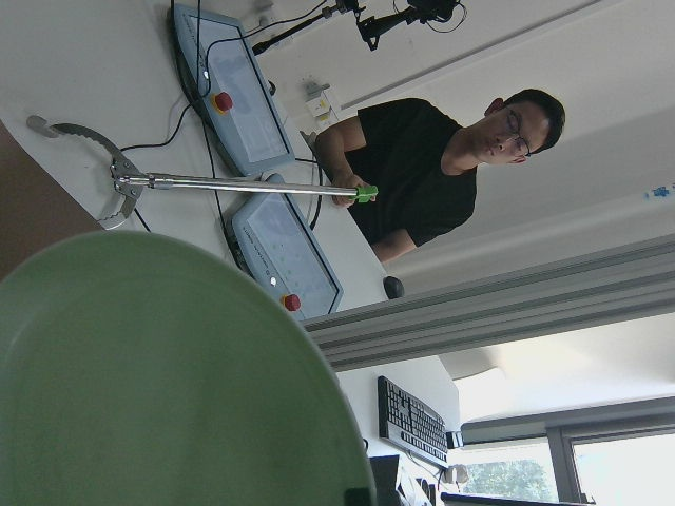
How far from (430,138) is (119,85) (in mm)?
1014

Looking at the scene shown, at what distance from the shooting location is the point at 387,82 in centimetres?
222.0

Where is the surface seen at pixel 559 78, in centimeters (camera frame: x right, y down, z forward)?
(92.3, -73.5, 203.3)

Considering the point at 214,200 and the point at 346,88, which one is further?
the point at 346,88

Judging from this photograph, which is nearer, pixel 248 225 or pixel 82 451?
pixel 82 451

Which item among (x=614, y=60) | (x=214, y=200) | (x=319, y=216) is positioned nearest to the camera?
(x=214, y=200)

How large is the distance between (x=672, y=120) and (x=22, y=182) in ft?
7.815

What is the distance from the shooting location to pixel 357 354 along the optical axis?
47.7cm

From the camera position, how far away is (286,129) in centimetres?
106.2

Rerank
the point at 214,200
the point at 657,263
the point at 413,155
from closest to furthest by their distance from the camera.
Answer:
the point at 657,263 < the point at 214,200 < the point at 413,155

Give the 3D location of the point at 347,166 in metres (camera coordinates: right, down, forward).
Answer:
(0.027, -0.239, 1.310)

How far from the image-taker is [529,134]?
4.435ft

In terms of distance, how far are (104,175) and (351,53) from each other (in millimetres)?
1799

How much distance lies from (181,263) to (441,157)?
4.528ft

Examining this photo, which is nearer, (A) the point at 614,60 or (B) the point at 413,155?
(B) the point at 413,155

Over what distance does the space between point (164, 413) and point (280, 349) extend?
0.175ft

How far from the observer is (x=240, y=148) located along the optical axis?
0.823 meters

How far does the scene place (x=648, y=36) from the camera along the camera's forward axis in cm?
188.7

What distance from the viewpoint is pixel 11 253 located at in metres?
0.368

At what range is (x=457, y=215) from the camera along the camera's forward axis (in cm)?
153.7

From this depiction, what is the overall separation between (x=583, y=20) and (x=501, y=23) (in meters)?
0.307

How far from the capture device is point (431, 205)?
4.965ft

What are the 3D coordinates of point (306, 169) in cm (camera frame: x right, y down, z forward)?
(-7.1, -19.6, 111.4)
